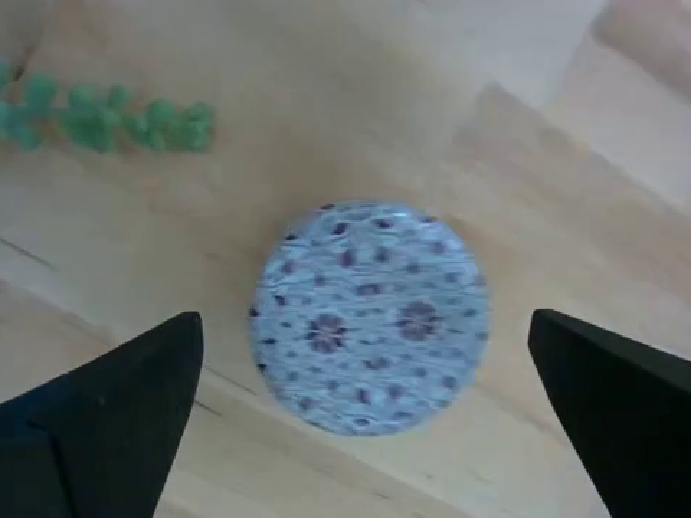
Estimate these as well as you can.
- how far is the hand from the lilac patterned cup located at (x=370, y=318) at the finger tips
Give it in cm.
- 0.6 centimetres in a straight line.
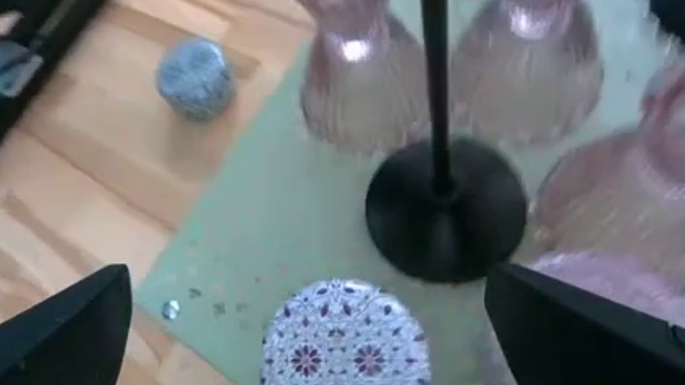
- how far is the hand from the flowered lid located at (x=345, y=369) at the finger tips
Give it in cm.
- 8.8 centimetres in a straight line.
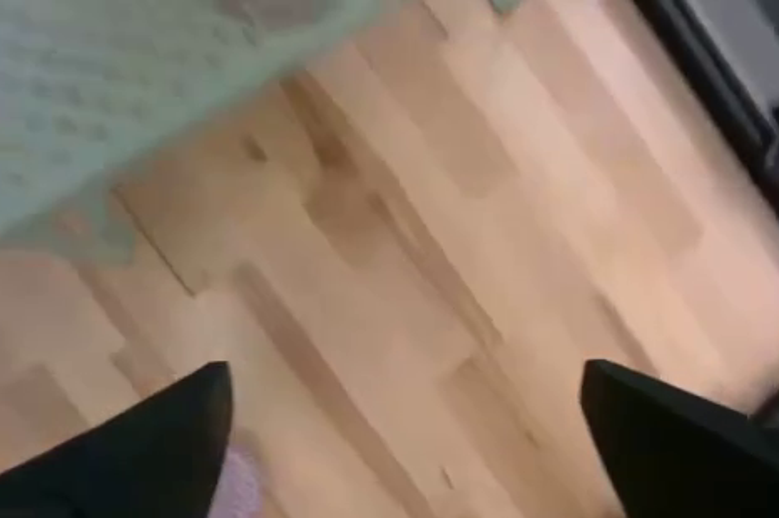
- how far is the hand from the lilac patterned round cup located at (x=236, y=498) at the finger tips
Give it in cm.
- 21.1 centimetres in a straight line.
